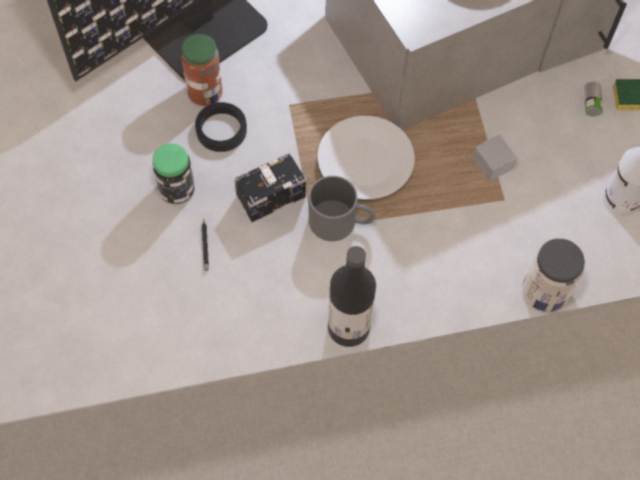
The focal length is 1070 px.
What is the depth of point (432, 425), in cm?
258.8
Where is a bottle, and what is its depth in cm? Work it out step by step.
Pixel: (351, 300)
Opposite edges: (329, 294), (374, 298)
Span in pixels = sqrt((374 - 329)**2 + (298 - 294)**2) = 45 px
True span ~ 7.3 cm
Depth = focal length * true span / span in pixels = 1070 * 7.3 / 45 = 173.6 cm
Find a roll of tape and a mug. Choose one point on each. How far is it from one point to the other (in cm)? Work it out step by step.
Roll of tape: at (216, 110), depth ~ 208.2 cm
Mug: at (335, 203), depth ~ 200.5 cm
Gap across the image ~ 29.6 cm
Depth gap = 208.2 - 200.5 = 7.7 cm
Distance = sqrt(gap across the image**2 + depth gap**2) = sqrt(29.6**2 + 7.7**2) = 30.6 cm
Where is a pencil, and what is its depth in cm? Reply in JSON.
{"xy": [205, 246], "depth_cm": 195.7}
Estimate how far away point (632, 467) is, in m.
2.549
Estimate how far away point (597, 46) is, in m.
2.150
